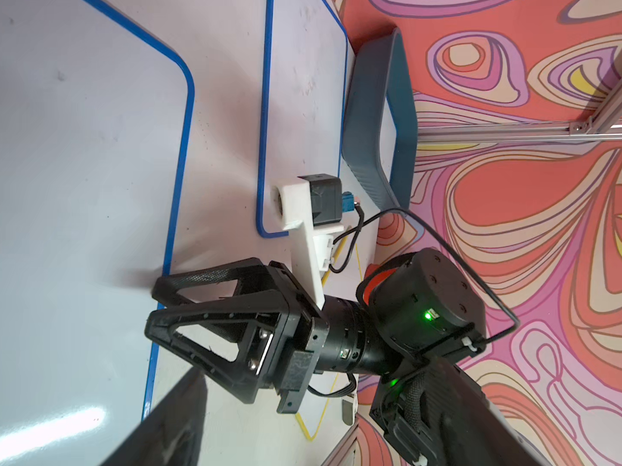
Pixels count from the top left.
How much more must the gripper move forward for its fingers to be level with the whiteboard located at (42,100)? approximately 9.5 centimetres
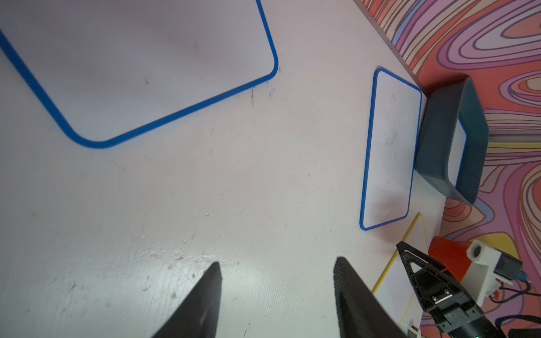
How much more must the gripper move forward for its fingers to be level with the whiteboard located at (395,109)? approximately 35.4 centimetres
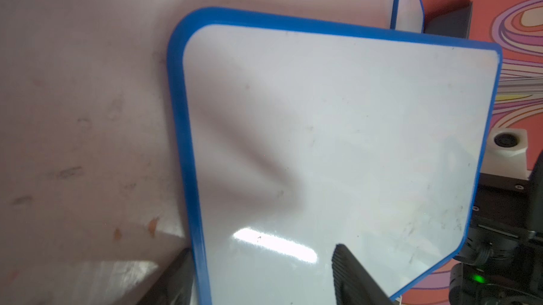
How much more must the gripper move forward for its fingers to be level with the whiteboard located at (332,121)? approximately 4.0 centimetres
